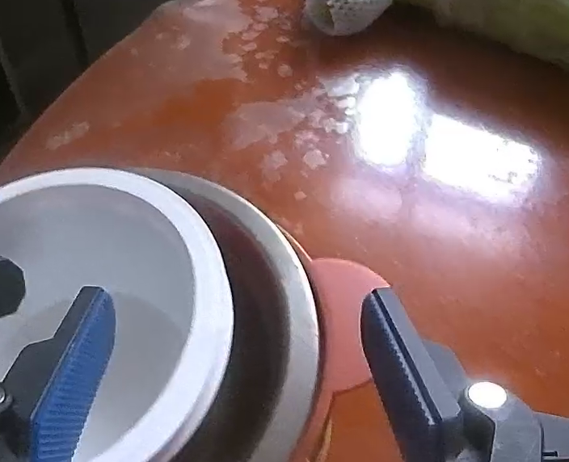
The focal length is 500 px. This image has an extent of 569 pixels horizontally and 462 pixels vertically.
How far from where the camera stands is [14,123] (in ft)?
5.12

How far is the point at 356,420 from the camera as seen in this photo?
0.610 feet

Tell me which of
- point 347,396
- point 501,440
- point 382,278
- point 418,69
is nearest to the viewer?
point 501,440

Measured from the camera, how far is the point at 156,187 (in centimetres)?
14.1

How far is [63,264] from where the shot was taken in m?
0.16

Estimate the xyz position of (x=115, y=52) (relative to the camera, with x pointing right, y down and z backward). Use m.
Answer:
(-0.141, -0.148, -0.381)

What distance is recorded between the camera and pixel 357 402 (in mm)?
191

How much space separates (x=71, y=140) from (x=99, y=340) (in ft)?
0.78

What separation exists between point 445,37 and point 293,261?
322mm

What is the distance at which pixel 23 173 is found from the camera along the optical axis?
0.28m

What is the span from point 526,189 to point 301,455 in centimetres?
21.6

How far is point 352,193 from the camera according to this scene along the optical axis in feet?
0.87

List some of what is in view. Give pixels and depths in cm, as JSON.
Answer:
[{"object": "metal bowl", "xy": [276, 342], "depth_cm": 12.1}, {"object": "orange scalloped plate", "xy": [349, 293], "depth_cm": 22.1}]

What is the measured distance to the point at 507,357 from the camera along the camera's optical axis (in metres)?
0.20

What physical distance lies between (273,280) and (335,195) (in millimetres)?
140

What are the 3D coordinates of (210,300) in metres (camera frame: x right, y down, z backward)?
(-0.017, 0.017, -0.117)

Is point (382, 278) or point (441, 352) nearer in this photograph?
point (441, 352)

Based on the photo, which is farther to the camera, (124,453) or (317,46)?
(317,46)
